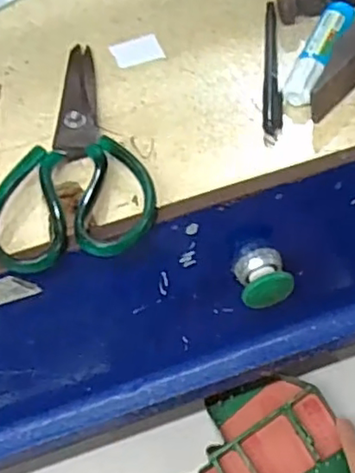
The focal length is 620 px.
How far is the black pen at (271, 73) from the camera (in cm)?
45.0
